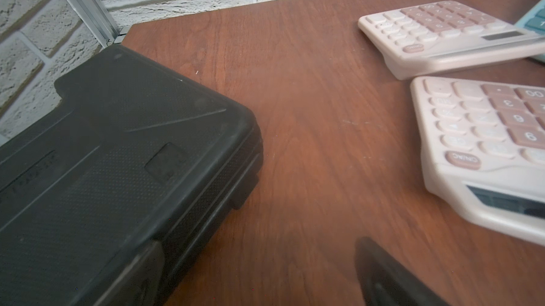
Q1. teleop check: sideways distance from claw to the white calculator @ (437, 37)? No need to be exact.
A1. right by 0.18 meters

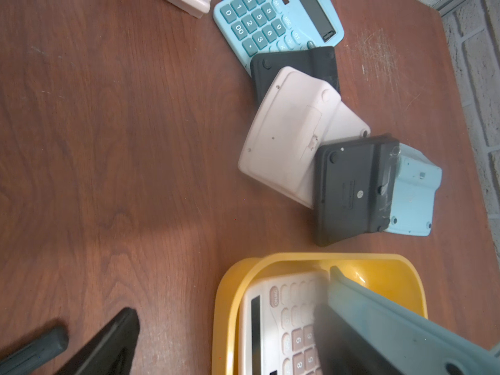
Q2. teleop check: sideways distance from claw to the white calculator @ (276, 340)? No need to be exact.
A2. right by 0.04 meters

